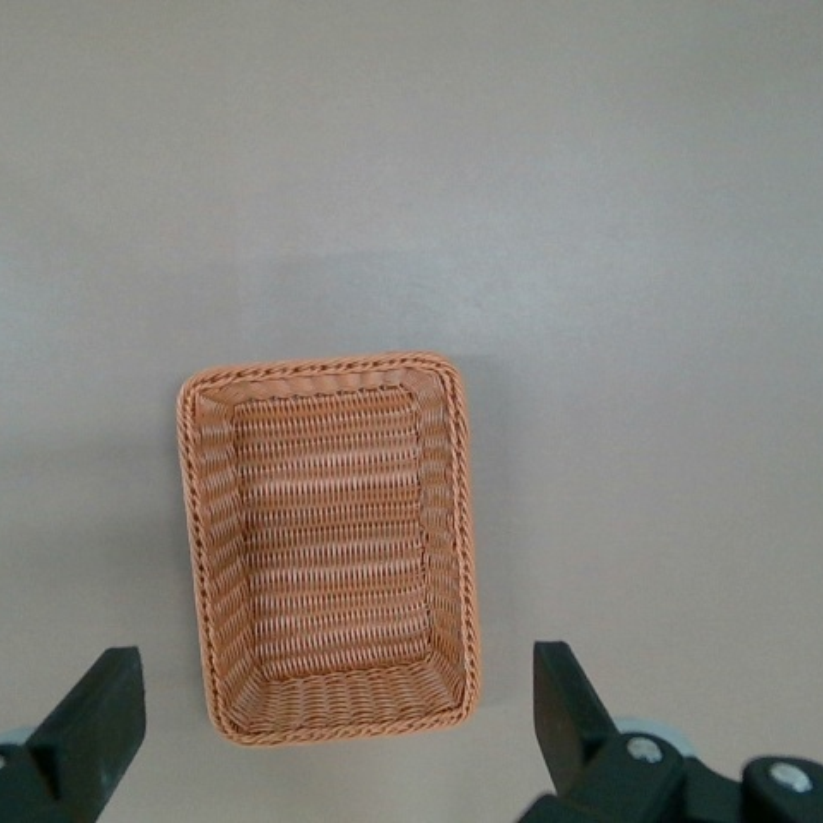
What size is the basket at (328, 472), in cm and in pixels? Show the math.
Real span: about 34.2 cm
Edge pixels: (317, 361), (348, 737)
Span in the image = sqrt((348 - 317)^2 + (737 - 361)^2) = 377 px
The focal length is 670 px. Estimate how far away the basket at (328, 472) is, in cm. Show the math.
Depth = focal length * real span / span in the image = 670 * 34.2 / 377 = 60.8 cm
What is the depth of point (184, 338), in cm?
61.3
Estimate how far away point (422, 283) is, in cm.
61.5
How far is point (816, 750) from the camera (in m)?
0.670
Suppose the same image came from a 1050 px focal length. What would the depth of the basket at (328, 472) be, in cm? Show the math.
Depth = focal length * real span / span in the image = 1050 * 34.2 / 377 = 95.3 cm
